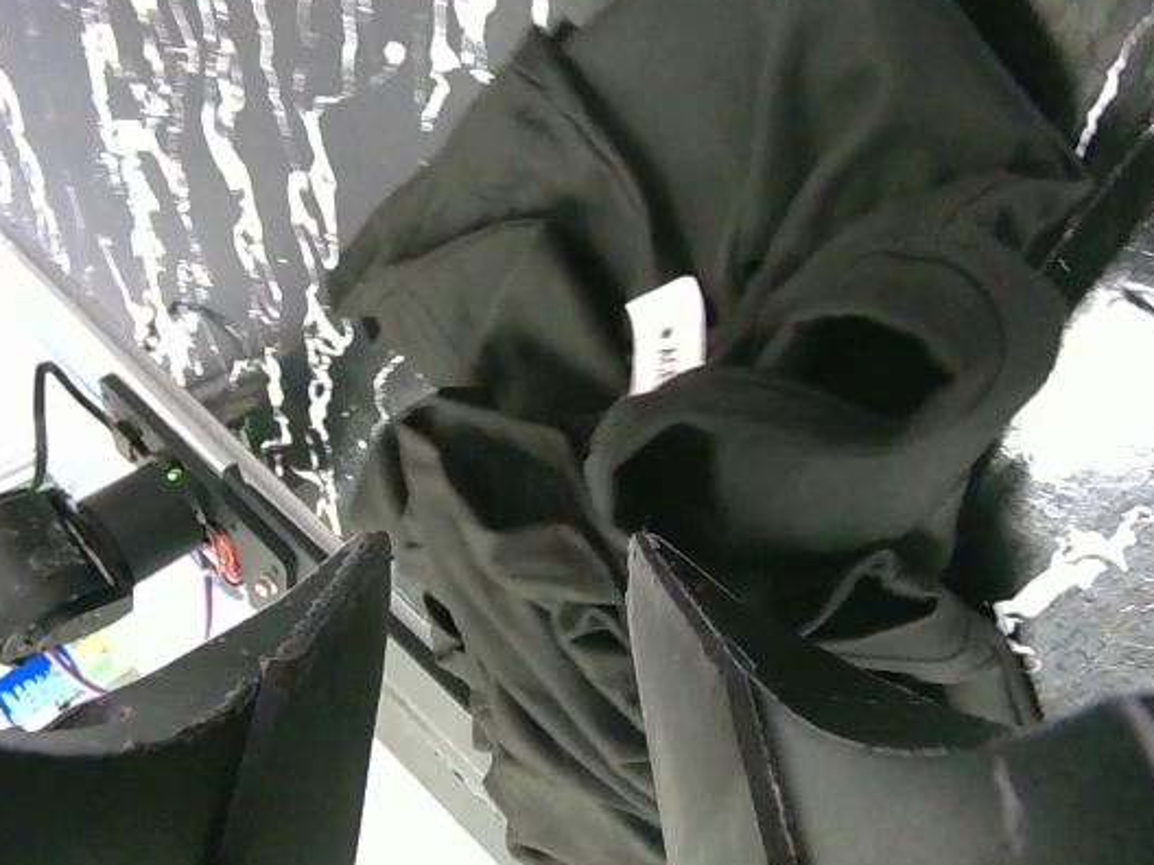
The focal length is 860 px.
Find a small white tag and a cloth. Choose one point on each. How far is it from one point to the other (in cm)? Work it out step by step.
Small white tag: at (667, 326), depth ≈ 17.1 cm
Cloth: at (783, 129), depth ≈ 15.9 cm
Offset in the image plane ≈ 4.0 cm
Depth offset = 17.1 − 15.9 = 1.2 cm
Straight-line distance = √(offset in the image plane² + depth offset²) = √(4.0² + 1.2²) = 4.2 cm
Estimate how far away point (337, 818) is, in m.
0.107
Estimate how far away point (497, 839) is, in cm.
48.2
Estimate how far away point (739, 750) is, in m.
0.077
